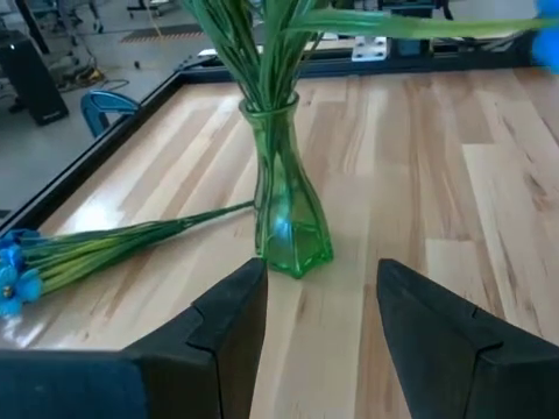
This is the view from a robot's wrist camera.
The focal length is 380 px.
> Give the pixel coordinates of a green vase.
(289, 191)
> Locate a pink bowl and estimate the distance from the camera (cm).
Not in frame
